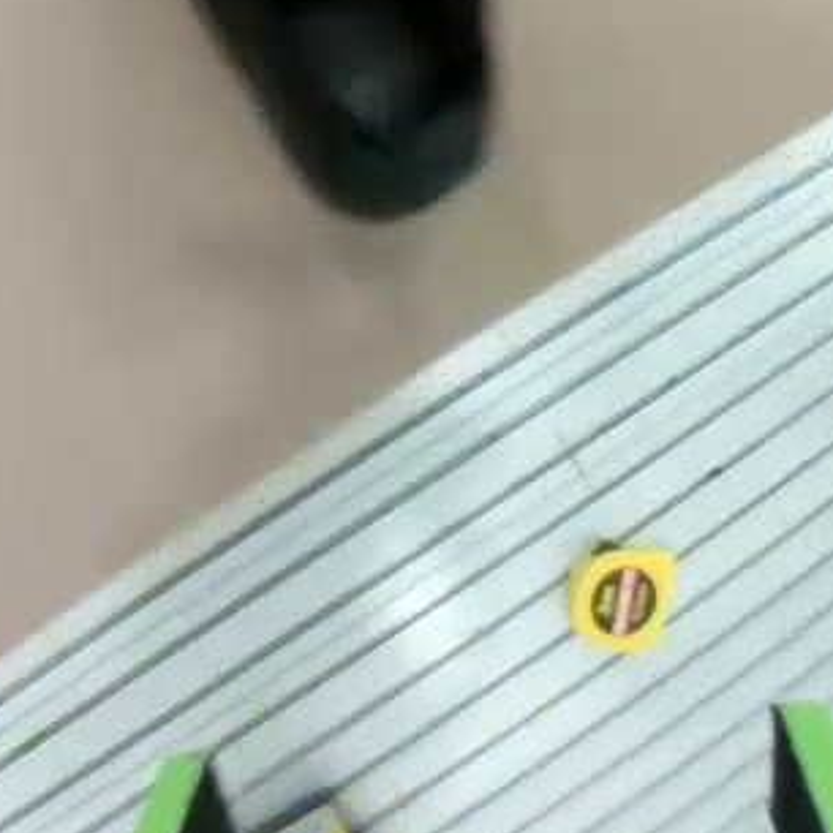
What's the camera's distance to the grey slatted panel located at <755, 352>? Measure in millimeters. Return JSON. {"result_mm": 557}
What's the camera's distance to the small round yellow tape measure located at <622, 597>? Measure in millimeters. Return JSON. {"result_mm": 538}
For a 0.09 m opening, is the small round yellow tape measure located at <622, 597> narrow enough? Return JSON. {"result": true}
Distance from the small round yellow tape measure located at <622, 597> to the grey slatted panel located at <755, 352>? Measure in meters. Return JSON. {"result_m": 0.162}
